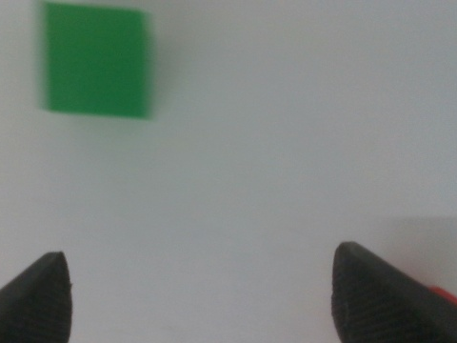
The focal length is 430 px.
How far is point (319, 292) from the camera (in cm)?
28.1
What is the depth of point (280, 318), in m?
0.280
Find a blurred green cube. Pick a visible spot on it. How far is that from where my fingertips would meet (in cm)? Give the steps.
Where the fingertips would meet: at (205, 283), depth ≈ 11.9 cm
Blurred green cube: at (97, 60), depth ≈ 20.6 cm
Ahead = object depth - fingertip depth = 20.6 - 11.9 = 8.7 cm
Right of the fingertips ≈ -4.8 cm
Down from the fingertips ≈ -8.4 cm
Straight-line distance = √(ahead² + right² + down²) = √(8.7² + (-4.8)² + (-8.4)²) = 13.0 cm
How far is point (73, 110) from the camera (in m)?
0.216
